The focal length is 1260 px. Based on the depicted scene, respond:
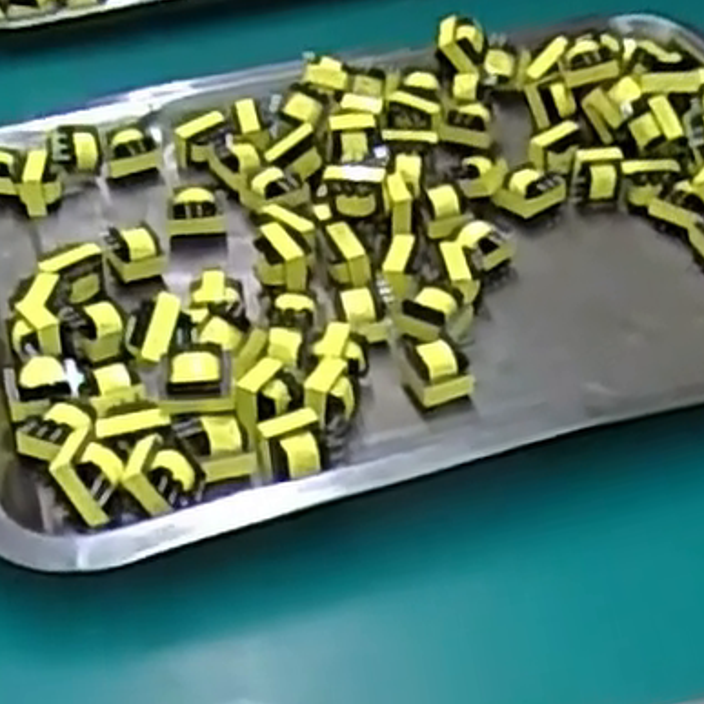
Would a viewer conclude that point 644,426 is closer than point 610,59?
Yes

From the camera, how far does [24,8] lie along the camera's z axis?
26.50 inches

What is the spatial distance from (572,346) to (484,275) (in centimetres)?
4.8

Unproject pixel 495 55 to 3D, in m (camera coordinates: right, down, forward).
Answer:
(0.069, -0.143, 0.604)

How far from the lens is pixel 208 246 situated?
1.739 ft

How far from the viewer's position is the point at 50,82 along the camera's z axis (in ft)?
2.254

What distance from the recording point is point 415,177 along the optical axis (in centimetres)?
54.1

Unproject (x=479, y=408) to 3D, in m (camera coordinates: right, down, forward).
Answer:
(0.045, 0.020, 0.448)

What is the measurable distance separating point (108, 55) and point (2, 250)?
0.205m

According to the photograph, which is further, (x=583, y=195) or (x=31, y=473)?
(x=583, y=195)

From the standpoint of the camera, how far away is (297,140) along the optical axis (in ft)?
1.806

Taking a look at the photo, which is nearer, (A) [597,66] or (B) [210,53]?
(A) [597,66]

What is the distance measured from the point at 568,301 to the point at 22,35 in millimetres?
346

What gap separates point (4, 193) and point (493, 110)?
231mm

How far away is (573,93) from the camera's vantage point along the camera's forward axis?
22.87 inches

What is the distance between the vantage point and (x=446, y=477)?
390 mm

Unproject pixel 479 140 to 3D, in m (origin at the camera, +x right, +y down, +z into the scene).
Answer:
(0.058, -0.096, 0.571)

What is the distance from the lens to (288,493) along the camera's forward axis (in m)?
0.384

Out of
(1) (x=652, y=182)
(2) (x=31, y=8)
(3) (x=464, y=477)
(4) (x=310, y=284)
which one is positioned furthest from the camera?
(2) (x=31, y=8)

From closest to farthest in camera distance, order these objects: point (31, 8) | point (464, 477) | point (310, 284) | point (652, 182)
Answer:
1. point (464, 477)
2. point (310, 284)
3. point (652, 182)
4. point (31, 8)

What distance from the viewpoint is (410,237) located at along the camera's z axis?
1.638ft

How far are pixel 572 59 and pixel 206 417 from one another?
27.9 centimetres

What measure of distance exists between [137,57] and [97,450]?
365 mm
